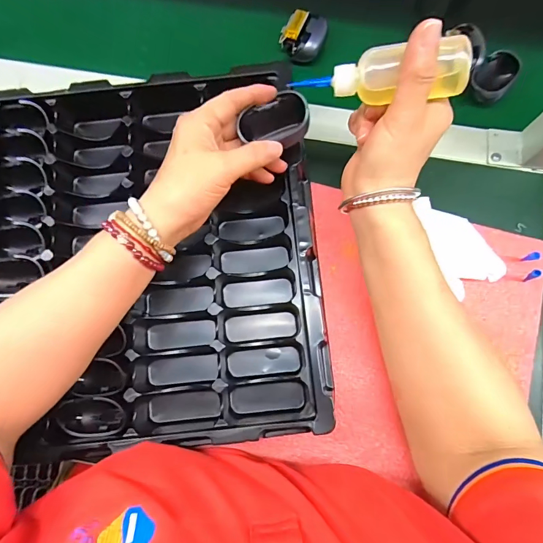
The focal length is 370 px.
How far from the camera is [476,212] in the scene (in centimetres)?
37.0

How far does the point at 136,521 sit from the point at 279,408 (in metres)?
0.160

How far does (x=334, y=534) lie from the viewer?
205 mm

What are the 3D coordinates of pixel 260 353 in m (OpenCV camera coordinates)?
(-0.010, 0.075, 0.335)

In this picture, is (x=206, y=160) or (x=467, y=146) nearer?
(x=206, y=160)

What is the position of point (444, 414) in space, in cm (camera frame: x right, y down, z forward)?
(12.5, 10.4, 26.8)

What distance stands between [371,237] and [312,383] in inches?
4.83

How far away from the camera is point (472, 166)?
375 millimetres

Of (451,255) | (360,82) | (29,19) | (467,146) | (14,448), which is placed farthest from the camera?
(29,19)

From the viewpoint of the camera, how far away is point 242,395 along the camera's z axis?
0.336 meters

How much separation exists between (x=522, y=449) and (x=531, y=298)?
14.6cm

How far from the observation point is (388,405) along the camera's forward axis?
0.326m

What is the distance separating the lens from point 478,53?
1.212ft

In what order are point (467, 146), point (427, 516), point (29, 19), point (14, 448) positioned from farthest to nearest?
1. point (29, 19)
2. point (467, 146)
3. point (14, 448)
4. point (427, 516)

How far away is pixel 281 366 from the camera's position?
13.03 inches

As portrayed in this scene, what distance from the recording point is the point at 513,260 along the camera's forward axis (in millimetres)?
341

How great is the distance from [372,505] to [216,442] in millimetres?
121

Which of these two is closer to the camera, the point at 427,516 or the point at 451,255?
the point at 427,516

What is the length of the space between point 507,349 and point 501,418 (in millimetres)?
99

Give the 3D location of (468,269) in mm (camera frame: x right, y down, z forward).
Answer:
(179, -1, 336)

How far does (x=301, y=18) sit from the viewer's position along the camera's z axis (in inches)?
15.23

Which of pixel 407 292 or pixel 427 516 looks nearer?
pixel 427 516

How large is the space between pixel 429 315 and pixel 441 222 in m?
0.123
